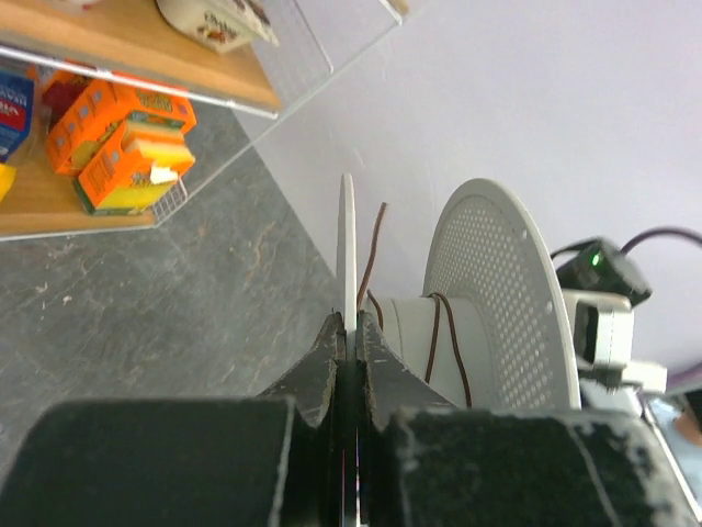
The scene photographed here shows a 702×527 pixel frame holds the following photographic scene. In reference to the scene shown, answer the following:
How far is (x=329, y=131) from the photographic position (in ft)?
2.788

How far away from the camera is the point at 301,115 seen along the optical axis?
0.858 metres

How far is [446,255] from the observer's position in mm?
233

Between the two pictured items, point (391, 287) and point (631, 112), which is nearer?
point (631, 112)

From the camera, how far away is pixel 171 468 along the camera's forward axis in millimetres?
30

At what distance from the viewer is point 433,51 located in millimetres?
752

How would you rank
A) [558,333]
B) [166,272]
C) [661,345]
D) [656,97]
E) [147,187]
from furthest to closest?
1. [661,345]
2. [656,97]
3. [166,272]
4. [147,187]
5. [558,333]

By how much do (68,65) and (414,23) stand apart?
24.72 inches

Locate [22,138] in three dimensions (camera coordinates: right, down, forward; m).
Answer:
(-0.322, -0.121, 0.409)

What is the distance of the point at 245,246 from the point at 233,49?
0.344 m

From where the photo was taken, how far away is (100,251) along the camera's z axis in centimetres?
49.6

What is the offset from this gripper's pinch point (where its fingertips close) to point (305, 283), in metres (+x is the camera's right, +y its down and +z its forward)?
(-0.096, 0.017, 0.661)

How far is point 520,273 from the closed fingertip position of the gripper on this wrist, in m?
0.062

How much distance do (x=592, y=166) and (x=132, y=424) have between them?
2.753 ft

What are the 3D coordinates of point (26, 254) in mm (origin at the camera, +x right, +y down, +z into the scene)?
(-335, -10, 430)

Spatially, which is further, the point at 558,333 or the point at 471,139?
the point at 471,139

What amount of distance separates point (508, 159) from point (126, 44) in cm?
64.0

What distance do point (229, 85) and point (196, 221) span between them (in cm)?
29.7

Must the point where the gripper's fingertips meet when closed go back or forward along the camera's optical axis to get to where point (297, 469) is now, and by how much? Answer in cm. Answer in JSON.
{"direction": "back", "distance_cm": 10.7}

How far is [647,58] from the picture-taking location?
663mm

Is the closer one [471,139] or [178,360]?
[178,360]

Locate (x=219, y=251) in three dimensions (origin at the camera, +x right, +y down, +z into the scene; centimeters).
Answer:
(-21.1, -1.9, 65.8)

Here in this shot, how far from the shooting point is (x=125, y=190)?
0.476 metres

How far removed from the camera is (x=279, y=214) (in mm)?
842

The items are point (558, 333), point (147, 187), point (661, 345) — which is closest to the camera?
point (558, 333)

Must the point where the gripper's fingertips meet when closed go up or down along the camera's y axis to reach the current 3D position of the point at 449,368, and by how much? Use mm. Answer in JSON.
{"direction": "down", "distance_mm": 25}

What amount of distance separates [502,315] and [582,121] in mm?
690
